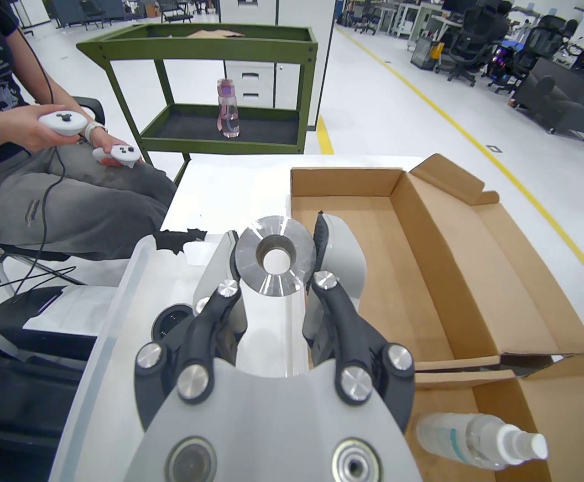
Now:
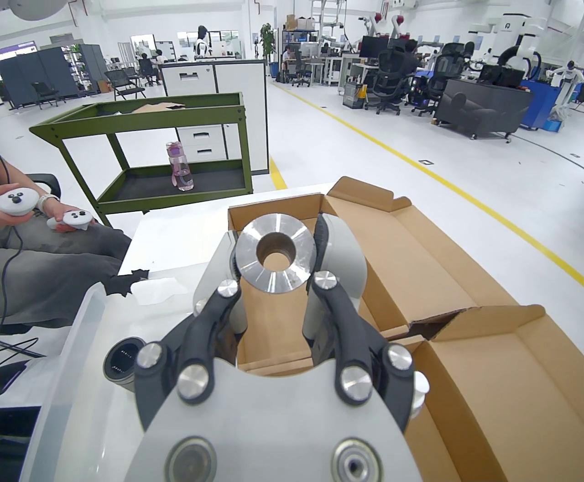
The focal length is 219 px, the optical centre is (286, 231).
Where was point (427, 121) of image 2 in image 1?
[504, 101]
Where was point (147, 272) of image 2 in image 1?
[204, 233]
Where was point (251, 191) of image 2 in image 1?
[301, 151]
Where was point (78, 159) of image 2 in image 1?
[124, 85]
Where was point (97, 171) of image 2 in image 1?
[142, 101]
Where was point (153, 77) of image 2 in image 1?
[202, 4]
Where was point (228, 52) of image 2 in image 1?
out of view
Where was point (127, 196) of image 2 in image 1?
[169, 134]
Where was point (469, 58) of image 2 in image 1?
[568, 38]
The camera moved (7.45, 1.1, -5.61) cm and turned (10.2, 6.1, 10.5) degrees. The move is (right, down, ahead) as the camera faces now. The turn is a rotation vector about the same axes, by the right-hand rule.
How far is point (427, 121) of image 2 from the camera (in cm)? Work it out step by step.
In image 1: (504, 101)
Lens distortion: too large to triangulate
Estimated depth ≈ 328.1 cm
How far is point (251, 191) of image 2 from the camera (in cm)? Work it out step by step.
In image 1: (301, 151)
Lens distortion: small
Without the rotation = (301, 151) rotated by (-10.2, -6.1, -10.5) degrees = (267, 193)
Shift in x = 267 - 251 = 16 px
Pixels from centre = 267 - 286 = -19 px
Depth = (focal length × move right - pixels from centre × move ahead) / shift = (219 × 7.45 - (-19) × (-5.61)) / 16 = (1631.55 - 106.59) / 16 = 1524.96 / 16 = 95.3 cm
